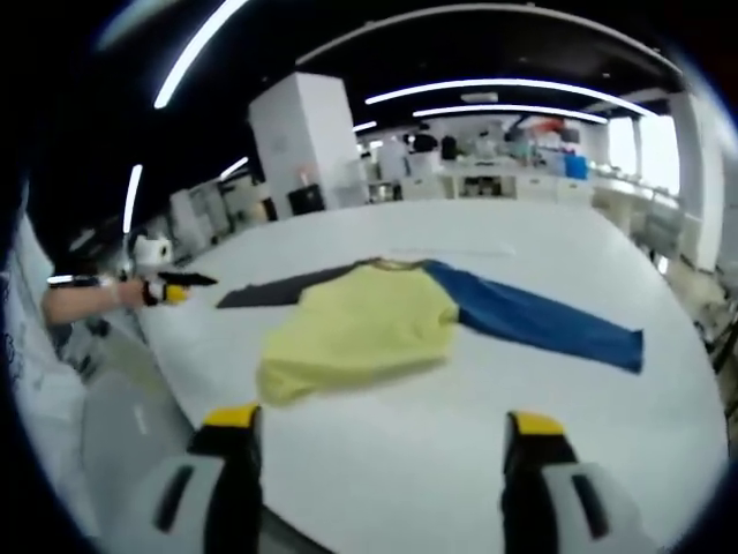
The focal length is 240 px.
[INFO] farther from lens, the point at [471, 395] or the point at [290, 204]: point at [290, 204]
[INFO] the point at [249, 117] range from camera (meters): 2.40
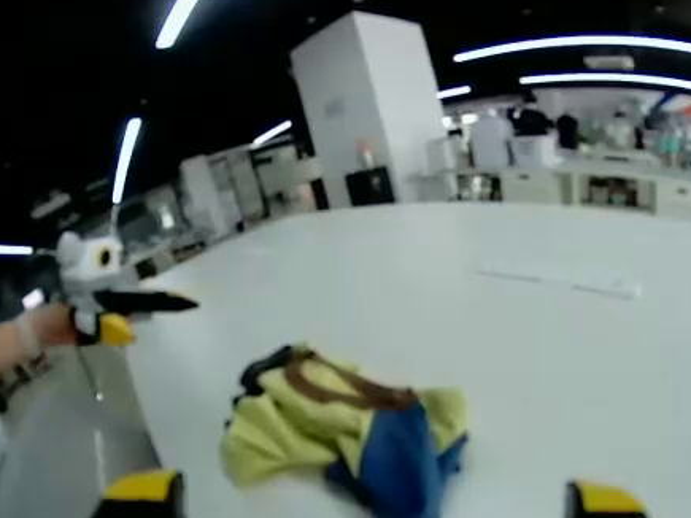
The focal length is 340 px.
[INFO] farther from lens, the point at [623, 191] or the point at [126, 234]: point at [126, 234]
[INFO] the point at [617, 131] range from camera (meters): 3.65
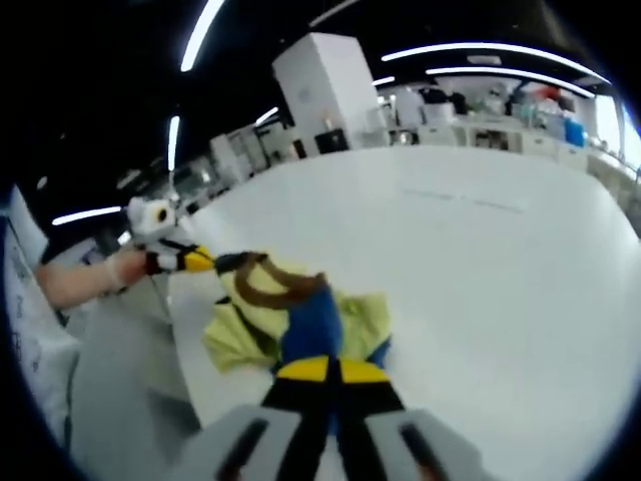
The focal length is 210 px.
[INFO] farther from lens, the point at [473, 122] or the point at [251, 384]: point at [473, 122]
[INFO] the point at [195, 279] range from camera (meters): 0.47
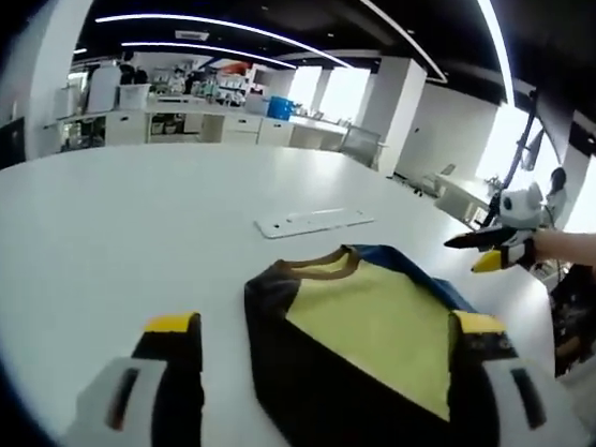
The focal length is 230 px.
[INFO] farther from lens, the point at [336, 139] or the point at [255, 327]: point at [336, 139]
[INFO] the point at [397, 39] range from camera (meters): 2.65
